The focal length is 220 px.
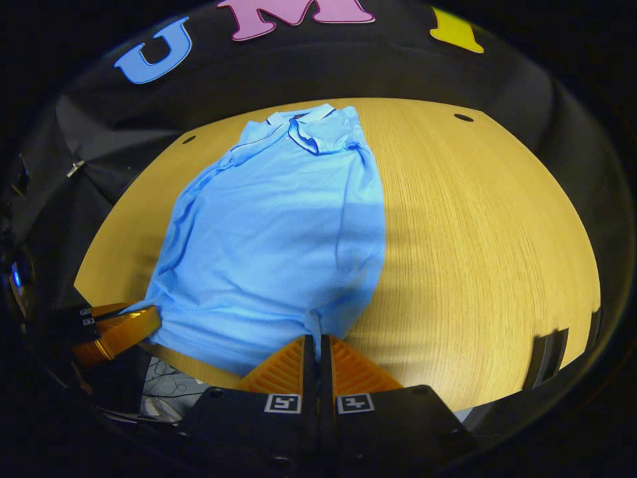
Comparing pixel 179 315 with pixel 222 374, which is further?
pixel 179 315

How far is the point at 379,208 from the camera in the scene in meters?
0.223

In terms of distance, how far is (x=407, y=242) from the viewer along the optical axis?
19.6cm

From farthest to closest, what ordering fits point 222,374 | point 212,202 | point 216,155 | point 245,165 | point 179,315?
point 216,155 → point 245,165 → point 212,202 → point 179,315 → point 222,374

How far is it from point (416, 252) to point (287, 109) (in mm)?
600

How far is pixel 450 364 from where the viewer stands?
120mm

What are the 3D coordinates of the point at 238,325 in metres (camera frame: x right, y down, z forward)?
(-0.072, 0.088, 0.168)

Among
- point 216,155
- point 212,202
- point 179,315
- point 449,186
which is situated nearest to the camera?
point 179,315

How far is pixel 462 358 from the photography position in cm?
12.0

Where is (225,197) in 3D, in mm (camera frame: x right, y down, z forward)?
(-134, -69, 281)

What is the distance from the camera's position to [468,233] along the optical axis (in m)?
0.187

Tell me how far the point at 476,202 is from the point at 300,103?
600mm

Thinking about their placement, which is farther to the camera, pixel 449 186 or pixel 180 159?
pixel 180 159

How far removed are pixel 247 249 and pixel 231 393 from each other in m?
0.173

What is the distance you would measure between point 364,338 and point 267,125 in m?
0.503

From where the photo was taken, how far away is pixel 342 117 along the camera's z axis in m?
0.382

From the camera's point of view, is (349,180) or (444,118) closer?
(349,180)

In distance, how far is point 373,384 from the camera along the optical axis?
77 mm

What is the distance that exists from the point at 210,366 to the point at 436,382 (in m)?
0.201

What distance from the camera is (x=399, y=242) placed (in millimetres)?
197

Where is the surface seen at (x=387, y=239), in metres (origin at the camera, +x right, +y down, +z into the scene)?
(0.069, 0.000, 0.202)

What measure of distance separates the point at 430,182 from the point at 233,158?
1.035 feet

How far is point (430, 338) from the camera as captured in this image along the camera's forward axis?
139mm
